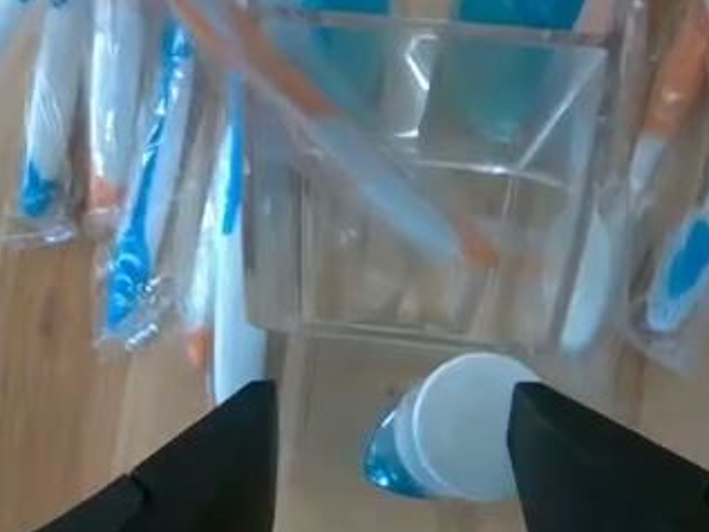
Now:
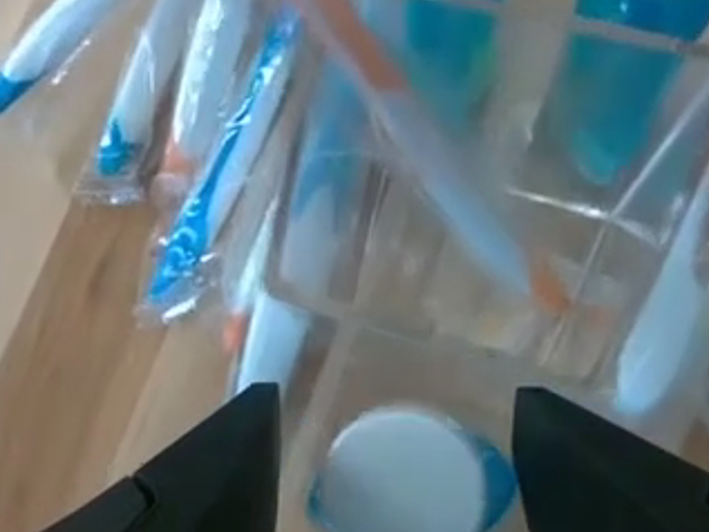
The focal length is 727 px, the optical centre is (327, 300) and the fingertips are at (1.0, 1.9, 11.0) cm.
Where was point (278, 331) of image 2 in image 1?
[243, 337]
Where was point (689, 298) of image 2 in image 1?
[603, 239]
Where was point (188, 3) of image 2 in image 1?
[77, 31]
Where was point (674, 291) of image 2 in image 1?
[589, 237]
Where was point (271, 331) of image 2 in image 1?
[236, 337]
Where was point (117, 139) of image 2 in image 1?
[36, 181]
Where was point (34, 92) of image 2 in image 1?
out of view
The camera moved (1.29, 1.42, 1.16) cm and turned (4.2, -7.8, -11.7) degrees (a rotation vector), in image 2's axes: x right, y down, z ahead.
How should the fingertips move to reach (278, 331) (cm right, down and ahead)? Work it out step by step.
In image 1: (243, 337)
Lens distortion: small
With the camera's turn undone = (243, 337) rotated by (-4.2, 7.8, 11.7) degrees = (330, 382)
Disparity in x = 330 − 278 = 52 px
Pixels from centre = 330 − 327 = 3 px
Depth = (focal length × move right − pixels from centre × move ahead) / disparity = (727 × 1.29 − 3 × 1.16) / 52 = (937.83 − 3.48) / 52 = 934.35 / 52 = 18.0 cm
Right of the camera = (x − centre x) × depth / focal length = (278 − 327) × 18.0 / 727 = -1.2 cm
Down from the camera = (y − centre y) × depth / focal length = (331 − 300) × 18.0 / 727 = 0.8 cm
From the fingertips = (right, down, depth) − fingertips = (-1.2, 0.8, 18.0) − (1.0, 1.9, 11.0) = (-2.2, -1.1, 7.0) cm
Between the fingers? no
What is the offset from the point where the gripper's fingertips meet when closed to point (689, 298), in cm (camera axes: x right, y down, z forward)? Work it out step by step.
In image 1: (603, 239)
Lens distortion: small
With the camera's turn undone = (603, 239) rotated by (-4.2, 7.8, 11.7) degrees = (724, 361)
Disparity in y = 361 − 298 = 63 px
Pixels from centre = 361 − 300 = 61 px
Depth = (focal length × move down − pixels from centre × move ahead) / disparity = (727 × 1.42 − 61 × 1.16) / 63 = (1032.34 − 70.76) / 63 = 961.58 / 63 = 15.3 cm
Right of the camera = (x − centre x) × depth / focal length = (689 − 327) × 15.3 / 727 = 7.6 cm
Down from the camera = (y − centre y) × depth / focal length = (298 − 300) × 15.3 / 727 = 0.0 cm
From the fingertips = (right, down, depth) − fingertips = (7.6, 0.0, 15.3) − (1.0, 1.9, 11.0) = (6.6, -1.9, 4.3) cm
Between the fingers? no
